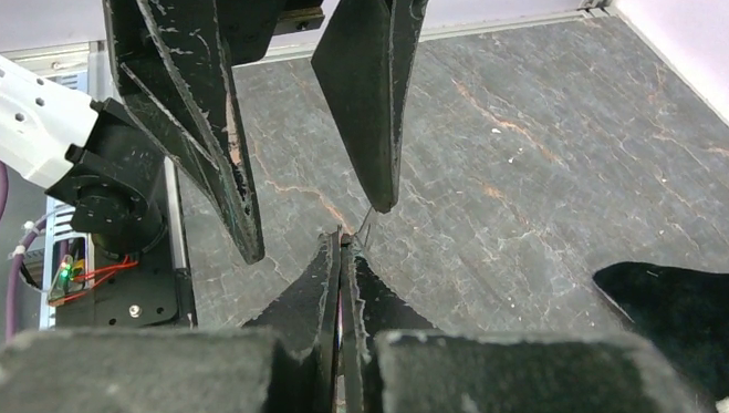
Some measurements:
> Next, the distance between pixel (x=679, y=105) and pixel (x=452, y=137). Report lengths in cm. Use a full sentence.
From pixel (x=679, y=105) to pixel (x=452, y=137) it is 33.5 cm.
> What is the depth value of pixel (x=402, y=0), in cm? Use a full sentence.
The depth of pixel (x=402, y=0) is 15.3 cm.
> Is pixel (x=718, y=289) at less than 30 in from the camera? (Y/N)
Y
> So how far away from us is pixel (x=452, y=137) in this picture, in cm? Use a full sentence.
The distance between the lens and pixel (x=452, y=137) is 58.3 cm.
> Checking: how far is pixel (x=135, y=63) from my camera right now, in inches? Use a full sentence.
The depth of pixel (x=135, y=63) is 5.8 in.
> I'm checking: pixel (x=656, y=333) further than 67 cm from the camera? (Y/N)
N
